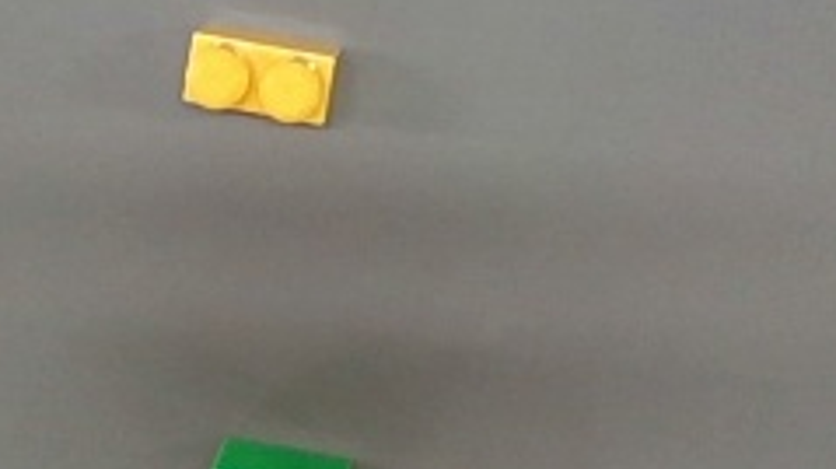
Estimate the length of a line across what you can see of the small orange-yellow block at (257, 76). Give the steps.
Real size ~ 6.3 cm
Endpoints: (186, 63), (331, 90)
Size in pixels = sqrt((331 - 186)**2 + (90 - 63)**2) = 147 px
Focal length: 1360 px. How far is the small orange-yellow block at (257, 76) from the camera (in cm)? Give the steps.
Depth = focal length * real size / size in pixels = 1360 * 6.3 / 147 = 58.3 cm
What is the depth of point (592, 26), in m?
0.62
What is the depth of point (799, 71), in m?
0.63
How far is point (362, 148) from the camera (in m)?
0.63
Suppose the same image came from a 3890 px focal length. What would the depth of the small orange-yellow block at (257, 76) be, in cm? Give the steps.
Depth = focal length * real size / size in pixels = 3890 * 6.3 / 147 = 166.7 cm
